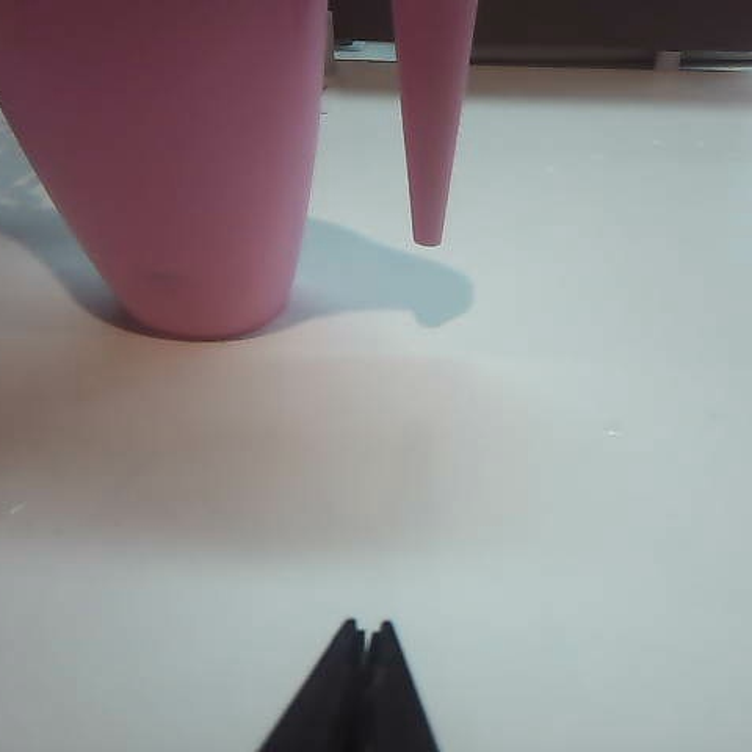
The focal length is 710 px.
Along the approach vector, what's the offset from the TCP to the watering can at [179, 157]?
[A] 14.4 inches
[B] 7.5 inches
B
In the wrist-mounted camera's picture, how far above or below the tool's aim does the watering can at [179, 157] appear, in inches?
0.6 inches up
